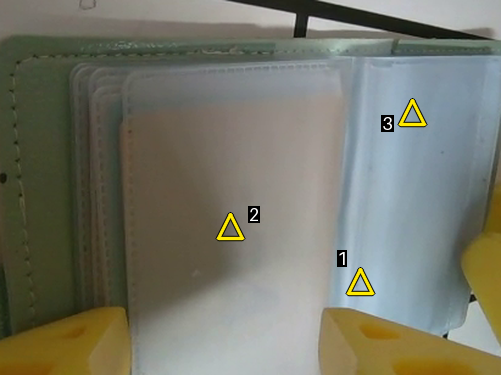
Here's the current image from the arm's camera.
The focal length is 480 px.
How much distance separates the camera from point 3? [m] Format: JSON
{"estimate_m": 0.135}

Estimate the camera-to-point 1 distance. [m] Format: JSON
{"estimate_m": 0.141}

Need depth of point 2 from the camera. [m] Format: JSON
{"estimate_m": 0.103}

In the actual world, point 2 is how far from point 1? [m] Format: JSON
{"estimate_m": 0.055}

